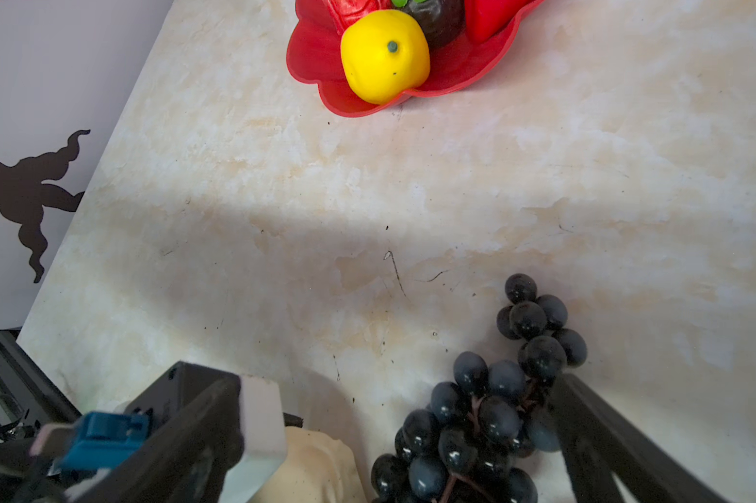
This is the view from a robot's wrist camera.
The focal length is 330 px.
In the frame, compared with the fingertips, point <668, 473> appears lower.
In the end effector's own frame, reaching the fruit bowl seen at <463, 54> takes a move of 55 millimeters right, 76 millimeters up and 240 millimeters forward.
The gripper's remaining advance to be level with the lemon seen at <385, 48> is 178 millimeters.
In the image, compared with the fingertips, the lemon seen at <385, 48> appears higher.
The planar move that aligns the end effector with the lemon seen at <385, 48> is 8 millimeters left and 82 millimeters up.
